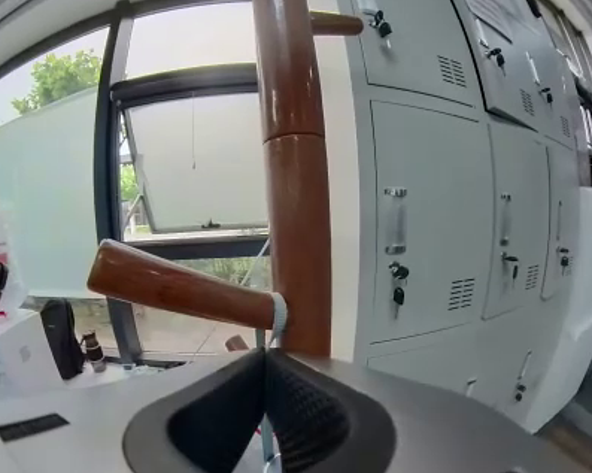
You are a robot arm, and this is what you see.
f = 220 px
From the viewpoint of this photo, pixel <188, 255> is 1079 millimetres away.
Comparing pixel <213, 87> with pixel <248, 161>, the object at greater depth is pixel <248, 161>.
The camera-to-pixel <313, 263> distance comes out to 110 millimetres.
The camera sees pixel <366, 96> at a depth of 344 millimetres.
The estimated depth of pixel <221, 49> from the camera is 1047 millimetres.
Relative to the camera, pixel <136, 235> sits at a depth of 1154 millimetres.
